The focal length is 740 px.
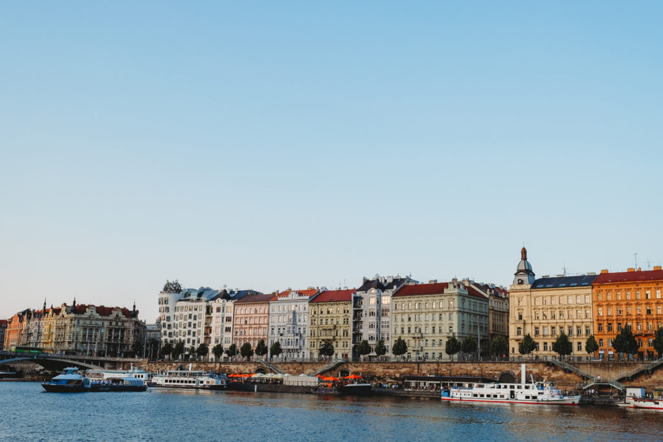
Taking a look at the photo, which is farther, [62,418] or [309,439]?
[62,418]

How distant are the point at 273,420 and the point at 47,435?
22.6 meters

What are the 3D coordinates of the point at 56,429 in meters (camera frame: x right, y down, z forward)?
(-25.81, 19.53, 69.62)

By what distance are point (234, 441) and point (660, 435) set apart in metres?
36.5

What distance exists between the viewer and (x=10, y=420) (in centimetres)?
7612

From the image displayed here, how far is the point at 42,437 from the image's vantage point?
6356cm

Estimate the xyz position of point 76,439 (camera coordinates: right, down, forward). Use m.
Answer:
(-21.73, 18.61, 63.38)

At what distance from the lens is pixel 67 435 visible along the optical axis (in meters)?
65.2

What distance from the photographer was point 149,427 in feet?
239

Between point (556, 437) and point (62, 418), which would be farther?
point (62, 418)

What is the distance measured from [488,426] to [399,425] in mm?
8657

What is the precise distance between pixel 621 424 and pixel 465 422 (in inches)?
587

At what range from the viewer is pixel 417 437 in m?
65.2

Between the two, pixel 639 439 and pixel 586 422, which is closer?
pixel 639 439

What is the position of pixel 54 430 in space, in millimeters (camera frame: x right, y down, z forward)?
(-25747, 19454, 69125)

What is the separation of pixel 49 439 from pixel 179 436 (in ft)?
35.5

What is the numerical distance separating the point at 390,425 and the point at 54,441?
31291 millimetres

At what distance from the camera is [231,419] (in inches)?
3132

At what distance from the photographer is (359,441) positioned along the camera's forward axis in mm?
63531

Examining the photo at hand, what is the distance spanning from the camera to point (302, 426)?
238 feet

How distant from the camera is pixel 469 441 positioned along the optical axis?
209 feet
